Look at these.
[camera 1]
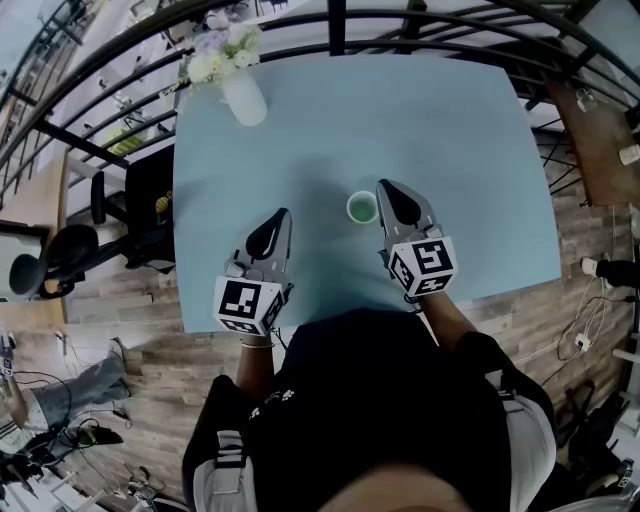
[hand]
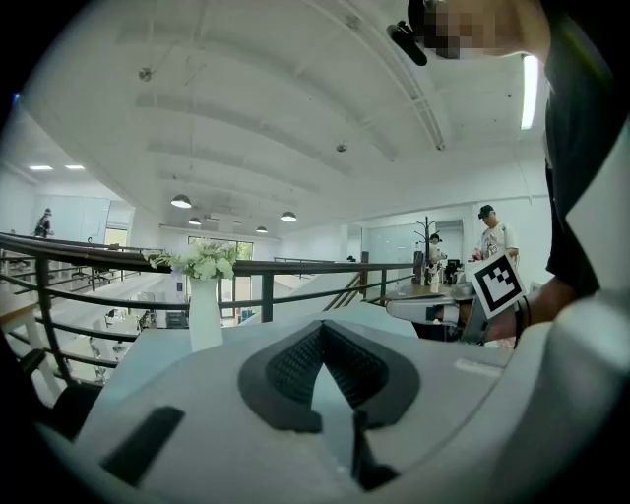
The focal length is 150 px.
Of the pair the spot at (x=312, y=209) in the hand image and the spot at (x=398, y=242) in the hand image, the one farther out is the spot at (x=312, y=209) in the hand image.
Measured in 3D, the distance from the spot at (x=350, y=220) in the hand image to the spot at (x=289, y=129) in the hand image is 287 cm.
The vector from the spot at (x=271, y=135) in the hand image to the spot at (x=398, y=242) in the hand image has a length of 496 cm.
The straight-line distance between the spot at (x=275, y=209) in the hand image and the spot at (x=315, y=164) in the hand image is 295 cm.
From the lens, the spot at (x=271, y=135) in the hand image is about 274 cm away.
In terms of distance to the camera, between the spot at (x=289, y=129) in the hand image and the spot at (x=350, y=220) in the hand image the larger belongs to the spot at (x=350, y=220) in the hand image.
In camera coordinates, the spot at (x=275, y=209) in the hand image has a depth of 621 cm.
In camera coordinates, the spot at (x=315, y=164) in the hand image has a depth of 399 cm.
